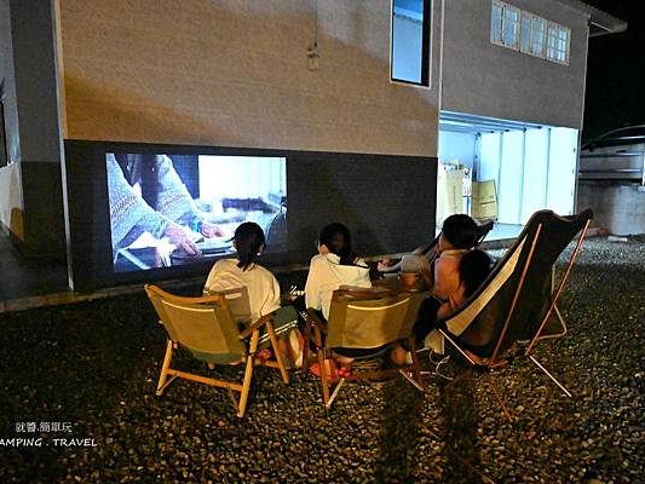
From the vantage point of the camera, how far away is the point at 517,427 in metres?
2.58

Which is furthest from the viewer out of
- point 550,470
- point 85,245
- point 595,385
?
point 85,245

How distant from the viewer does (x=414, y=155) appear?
825 centimetres

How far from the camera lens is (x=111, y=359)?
3439 mm

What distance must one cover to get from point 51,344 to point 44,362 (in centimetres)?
41

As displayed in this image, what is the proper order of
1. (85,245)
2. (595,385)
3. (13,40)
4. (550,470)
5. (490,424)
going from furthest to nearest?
(13,40) > (85,245) > (595,385) > (490,424) > (550,470)

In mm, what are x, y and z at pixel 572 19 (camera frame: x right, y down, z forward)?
(5739, -5090, 10850)

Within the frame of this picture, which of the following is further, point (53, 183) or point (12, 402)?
point (53, 183)

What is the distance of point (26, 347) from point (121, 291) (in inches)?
69.6

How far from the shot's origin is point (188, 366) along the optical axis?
11.1ft

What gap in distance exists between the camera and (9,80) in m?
7.24

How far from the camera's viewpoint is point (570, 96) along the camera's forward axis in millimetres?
11101

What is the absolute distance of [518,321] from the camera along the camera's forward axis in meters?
2.85

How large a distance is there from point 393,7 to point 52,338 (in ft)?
23.1

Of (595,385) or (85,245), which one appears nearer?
(595,385)

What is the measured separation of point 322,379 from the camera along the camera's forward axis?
2.81 meters

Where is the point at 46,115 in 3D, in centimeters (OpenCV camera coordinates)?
(-418, -192, 702)

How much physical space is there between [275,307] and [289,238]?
12.9 feet

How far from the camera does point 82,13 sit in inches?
194

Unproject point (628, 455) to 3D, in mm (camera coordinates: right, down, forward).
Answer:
(1506, 1052, 2335)

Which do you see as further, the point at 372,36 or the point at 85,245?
the point at 372,36

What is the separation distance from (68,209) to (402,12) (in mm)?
6621

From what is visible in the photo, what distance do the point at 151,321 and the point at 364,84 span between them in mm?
5005
